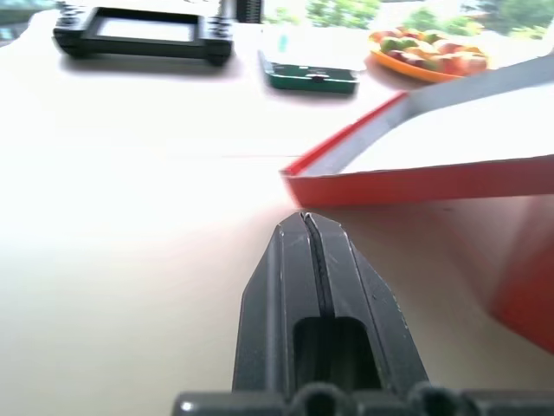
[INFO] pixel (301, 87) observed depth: 13.7 in
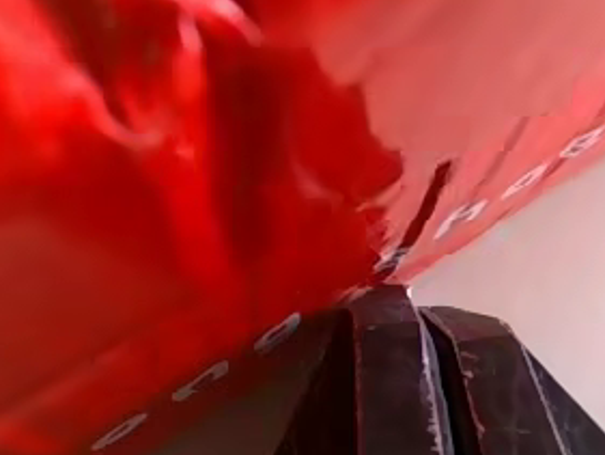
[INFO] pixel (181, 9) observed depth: 2.3 in
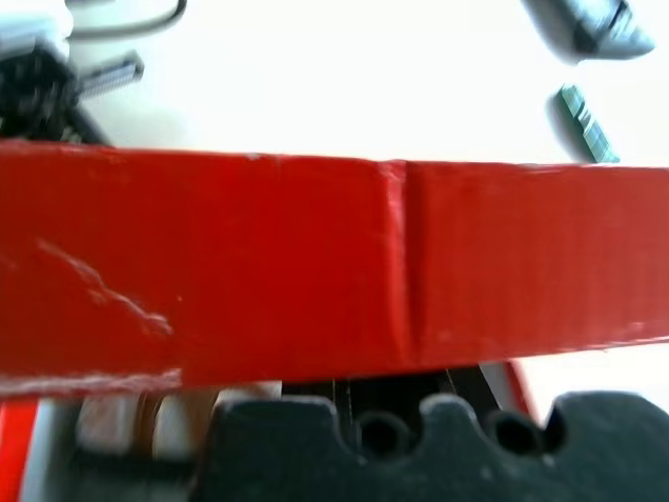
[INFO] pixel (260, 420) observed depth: 2.3 in
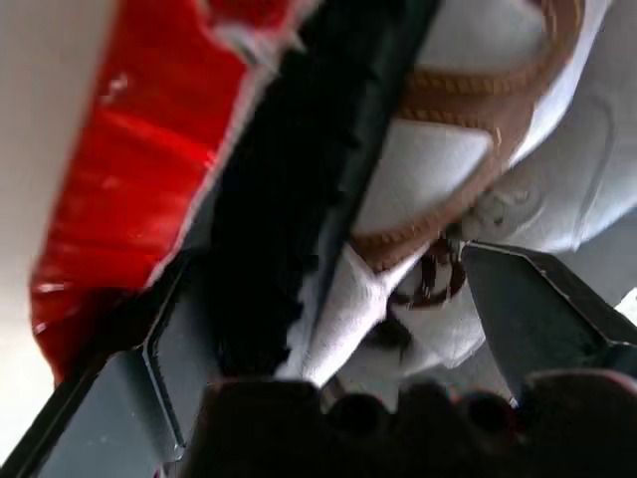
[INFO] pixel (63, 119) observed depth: 2.9 in
